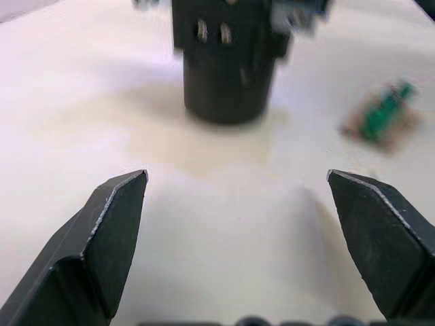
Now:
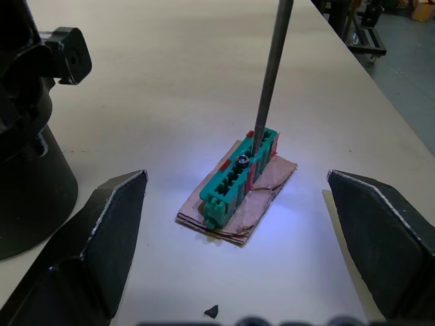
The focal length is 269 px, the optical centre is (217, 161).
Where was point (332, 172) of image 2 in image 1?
on the gripper
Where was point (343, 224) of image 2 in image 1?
on the gripper
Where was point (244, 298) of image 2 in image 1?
[395, 180]
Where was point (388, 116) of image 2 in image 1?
out of view
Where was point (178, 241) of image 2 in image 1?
[343, 146]
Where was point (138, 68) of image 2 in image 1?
hidden
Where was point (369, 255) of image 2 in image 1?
on the gripper
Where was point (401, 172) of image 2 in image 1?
out of view
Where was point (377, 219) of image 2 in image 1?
on the gripper
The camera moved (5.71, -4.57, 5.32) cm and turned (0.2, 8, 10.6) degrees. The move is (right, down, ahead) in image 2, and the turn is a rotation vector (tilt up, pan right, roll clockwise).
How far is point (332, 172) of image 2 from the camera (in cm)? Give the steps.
Match in image 1: it moves with the camera, so can't triangulate
Depth by eye: about 9.9 cm
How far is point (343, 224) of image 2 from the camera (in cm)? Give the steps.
Match in image 1: it moves with the camera, so can't triangulate
Depth by eye: about 9.3 cm
